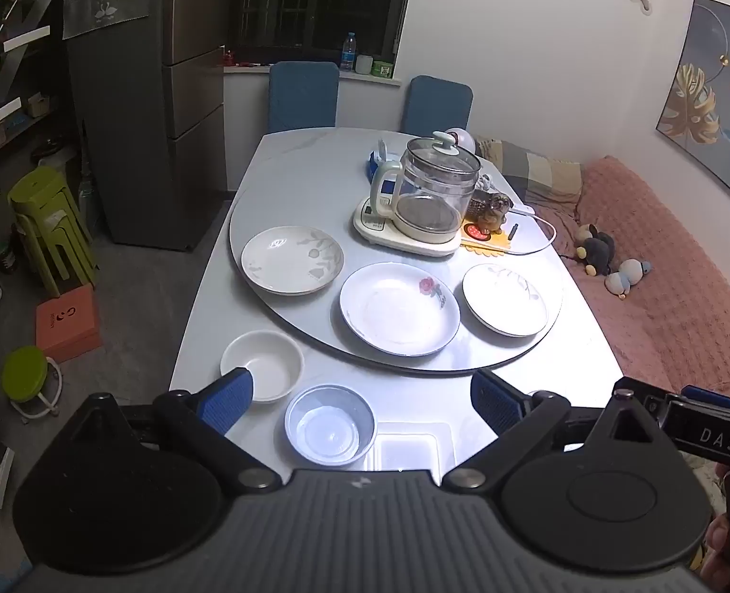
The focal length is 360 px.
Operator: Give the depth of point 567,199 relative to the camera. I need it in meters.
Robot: About 1.848 m.
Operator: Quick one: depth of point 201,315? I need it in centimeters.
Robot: About 57.5 cm.
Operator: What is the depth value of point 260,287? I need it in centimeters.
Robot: About 61.0 cm.
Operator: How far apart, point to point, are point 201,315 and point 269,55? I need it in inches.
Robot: About 65.8 in.
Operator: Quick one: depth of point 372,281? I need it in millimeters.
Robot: About 619 mm.
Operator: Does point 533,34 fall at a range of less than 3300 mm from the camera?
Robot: Yes.
